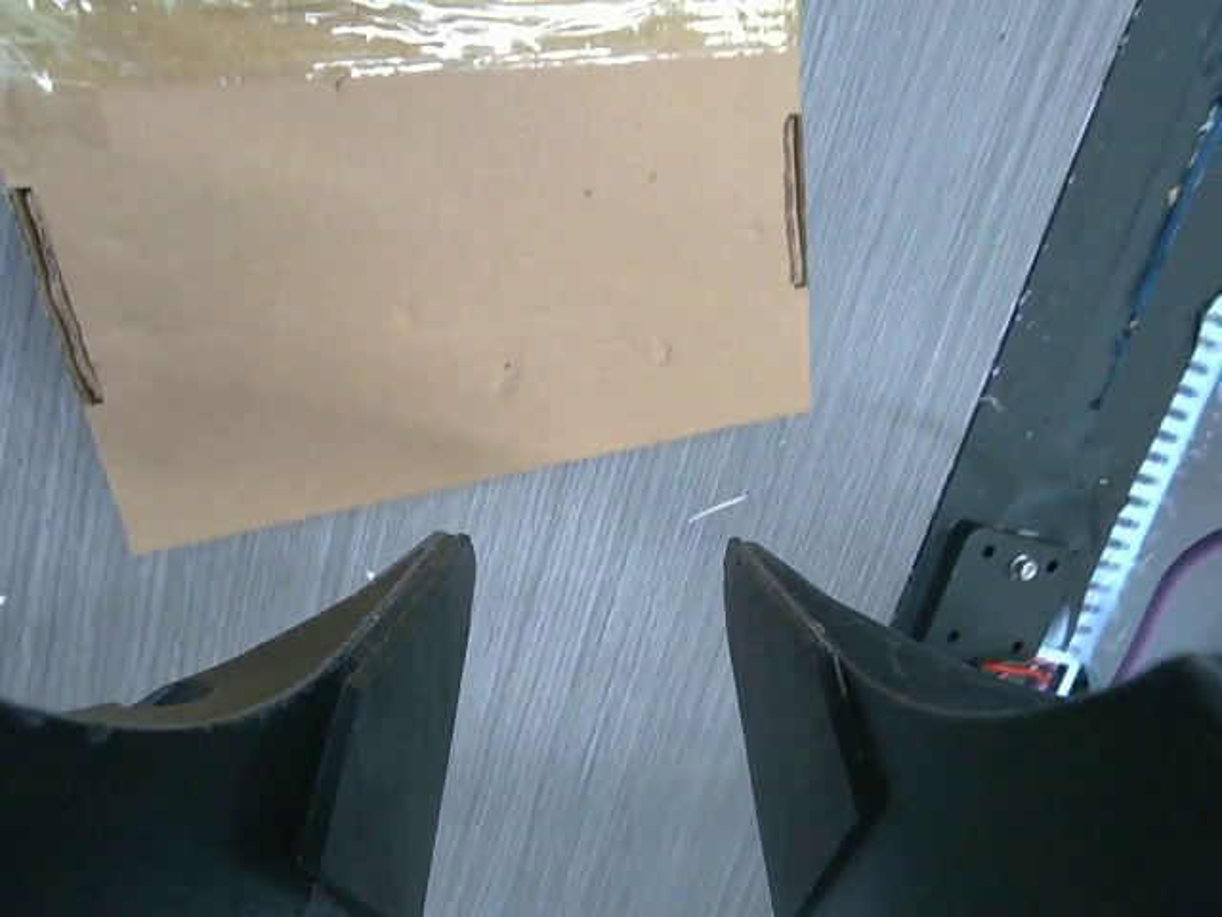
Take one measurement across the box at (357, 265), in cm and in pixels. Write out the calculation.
Actual span ≈ 19.9 cm
Edges: (39, 276), (804, 251)
Span in pixels = √((804 − 39)² + (276 − 251)²) = 765 px
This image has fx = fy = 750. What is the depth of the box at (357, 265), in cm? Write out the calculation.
Depth = focal length × actual span ÷ span in pixels = 750 × 19.9 ÷ 765 = 19.5 cm
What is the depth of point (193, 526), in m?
0.194
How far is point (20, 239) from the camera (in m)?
0.192
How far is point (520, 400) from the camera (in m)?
0.213
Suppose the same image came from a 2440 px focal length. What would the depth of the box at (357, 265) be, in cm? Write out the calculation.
Depth = focal length × actual span ÷ span in pixels = 2440 × 19.9 ÷ 765 = 63.5 cm
